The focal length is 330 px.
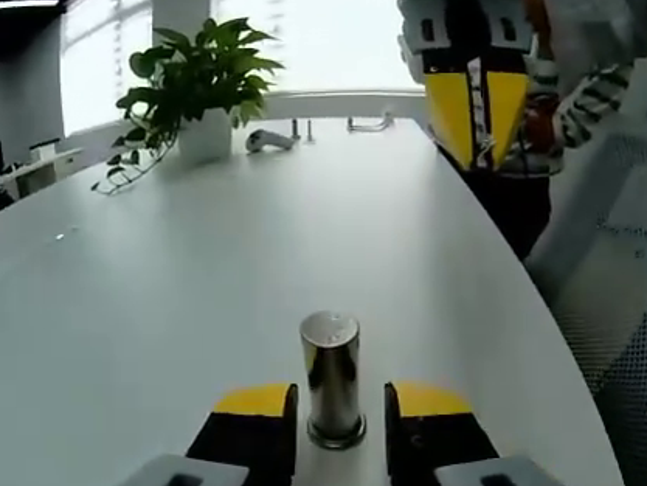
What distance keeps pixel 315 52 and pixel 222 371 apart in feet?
8.079

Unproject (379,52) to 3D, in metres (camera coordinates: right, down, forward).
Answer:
(0.389, -1.367, 2.037)

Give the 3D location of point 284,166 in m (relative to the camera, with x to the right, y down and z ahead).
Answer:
(-0.078, -0.151, 0.638)

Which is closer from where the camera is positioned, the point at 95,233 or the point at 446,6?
the point at 446,6

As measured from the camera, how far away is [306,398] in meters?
0.152

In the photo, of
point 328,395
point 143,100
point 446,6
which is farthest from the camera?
point 143,100

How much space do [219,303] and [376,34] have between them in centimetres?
237.6

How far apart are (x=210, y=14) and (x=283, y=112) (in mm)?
1119

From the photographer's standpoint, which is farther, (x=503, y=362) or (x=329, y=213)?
(x=329, y=213)

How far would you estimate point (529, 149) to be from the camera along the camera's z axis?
56.4 centimetres

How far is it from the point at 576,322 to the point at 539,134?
490 millimetres

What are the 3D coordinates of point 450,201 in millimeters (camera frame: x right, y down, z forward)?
(168, -56, 409)

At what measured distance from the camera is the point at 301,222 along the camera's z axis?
14.23 inches

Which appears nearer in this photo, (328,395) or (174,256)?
(328,395)

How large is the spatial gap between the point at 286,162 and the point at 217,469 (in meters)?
0.659

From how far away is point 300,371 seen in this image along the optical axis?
16.8cm

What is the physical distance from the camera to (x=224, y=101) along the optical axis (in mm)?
688

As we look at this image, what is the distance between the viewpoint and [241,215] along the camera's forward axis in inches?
15.53

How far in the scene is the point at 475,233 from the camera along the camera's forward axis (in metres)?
0.316

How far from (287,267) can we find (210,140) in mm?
568

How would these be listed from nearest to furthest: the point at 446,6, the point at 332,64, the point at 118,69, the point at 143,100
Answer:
1. the point at 446,6
2. the point at 143,100
3. the point at 332,64
4. the point at 118,69

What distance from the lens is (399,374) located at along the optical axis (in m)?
0.162

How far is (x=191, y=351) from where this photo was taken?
0.183m
